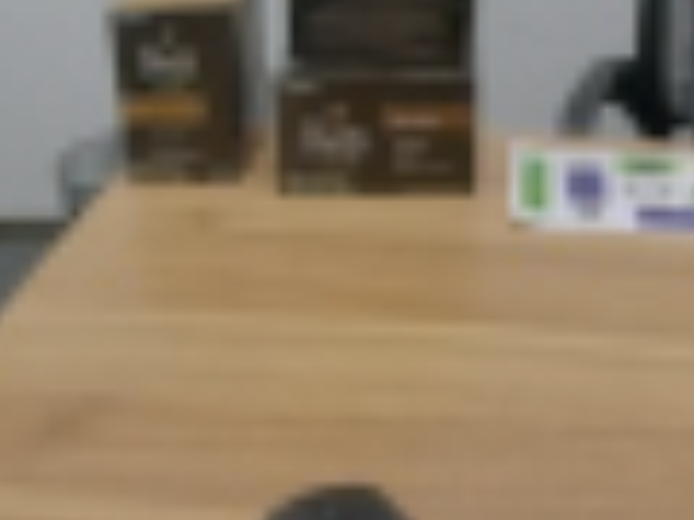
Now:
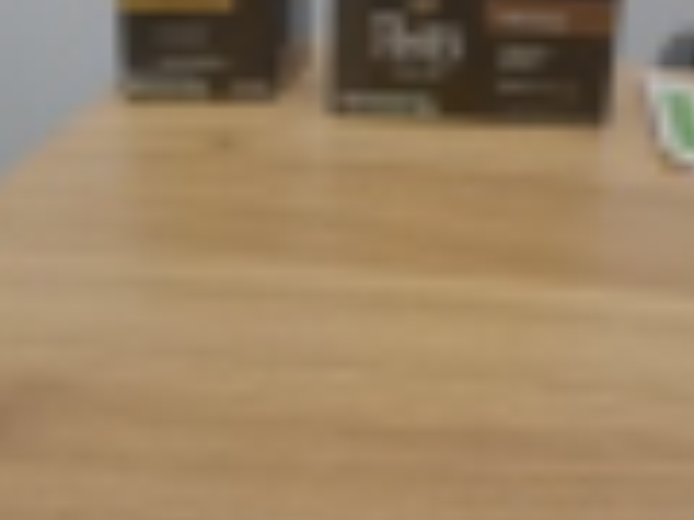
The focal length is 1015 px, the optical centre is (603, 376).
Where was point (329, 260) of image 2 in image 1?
[272, 310]
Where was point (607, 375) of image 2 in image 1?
[437, 382]
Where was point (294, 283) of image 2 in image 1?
[250, 327]
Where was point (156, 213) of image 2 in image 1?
[159, 279]
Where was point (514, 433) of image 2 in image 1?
[375, 420]
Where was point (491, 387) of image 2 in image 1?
[365, 392]
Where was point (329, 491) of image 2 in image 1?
[266, 457]
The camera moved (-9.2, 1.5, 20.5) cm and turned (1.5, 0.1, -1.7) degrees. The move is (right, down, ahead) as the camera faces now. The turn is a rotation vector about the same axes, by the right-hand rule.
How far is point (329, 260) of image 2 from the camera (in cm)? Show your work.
Same point in image 1: (272, 310)
Lens distortion: too large to triangulate
Depth by eye ≈ 38.6 cm
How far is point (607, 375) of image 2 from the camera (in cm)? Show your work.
Same point in image 1: (437, 382)
Lens distortion: small
Corrected for the turn = (437, 382) rotated by (-1.5, -0.1, 1.7) degrees = (435, 404)
Parallax in x = 435 − 607 = -172 px
Pixels from centre = 435 − 603 = -168 px
Depth = (focal length × move right − pixels from centre × move ahead) / parallax = (1015 × (-9.2) − (-168) × 20.5) / (-172) = (-9338 − (-3444)) / (-172) = -5894 / (-172) = 34.3 cm
